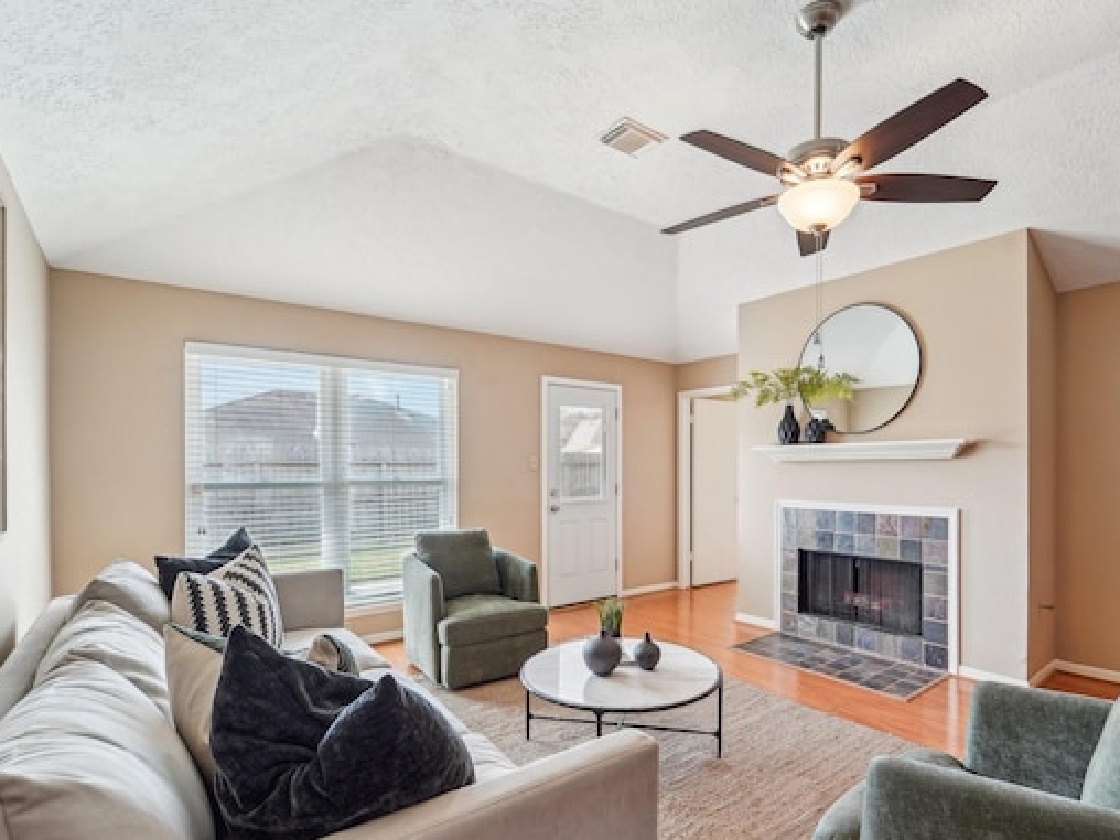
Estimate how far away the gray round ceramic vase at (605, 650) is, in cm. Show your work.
Opposite edges: (603, 629), (603, 677)
Actual size ≈ 20.7 cm
Size in pixels = 677 − 629 = 48 px
Focal length ≈ 610 px
Depth = focal length × actual size / size in pixels = 610 × 20.7 / 48 = 263.1 cm
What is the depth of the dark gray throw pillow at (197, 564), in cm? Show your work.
Opposite edges: (158, 582), (246, 527)
Actual size ≈ 40.9 cm
Size in pixels = √((246 − 158)² + (582 − 527)²) = 104 px
Depth = focal length × actual size / size in pixels = 610 × 40.9 / 104 = 239.9 cm
